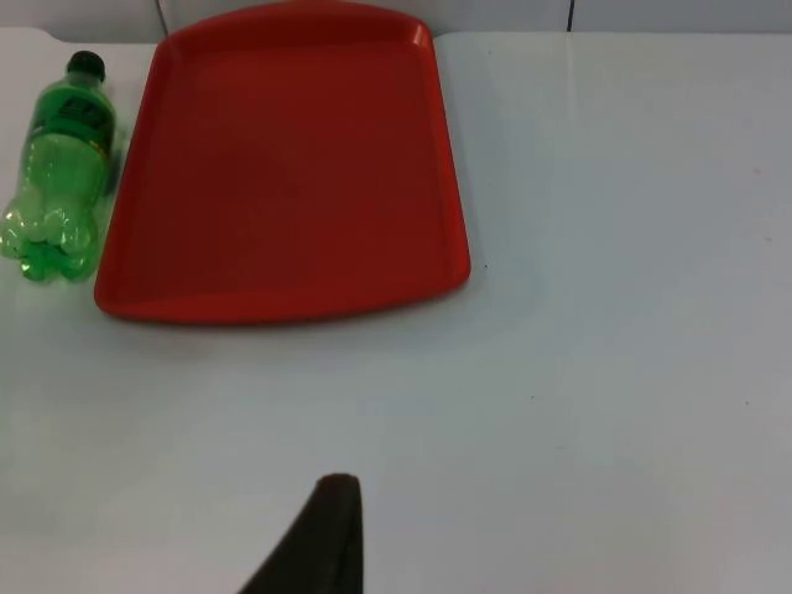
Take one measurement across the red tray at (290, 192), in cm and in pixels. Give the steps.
Actual span ≈ 25.5 cm
Edge pixels: (123, 182), (449, 141)
Span in the image = √((449 - 123)² + (182 - 141)²) = 329 px
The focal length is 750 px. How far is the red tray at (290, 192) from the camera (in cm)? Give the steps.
Depth = focal length · actual span / span in the image = 750 · 25.5 / 329 = 58.1 cm
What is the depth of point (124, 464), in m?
0.438
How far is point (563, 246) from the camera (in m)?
0.538
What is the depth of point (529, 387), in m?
0.461
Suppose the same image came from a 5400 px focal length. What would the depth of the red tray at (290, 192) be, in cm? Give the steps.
Depth = focal length · actual span / span in the image = 5400 · 25.5 / 329 = 418.5 cm
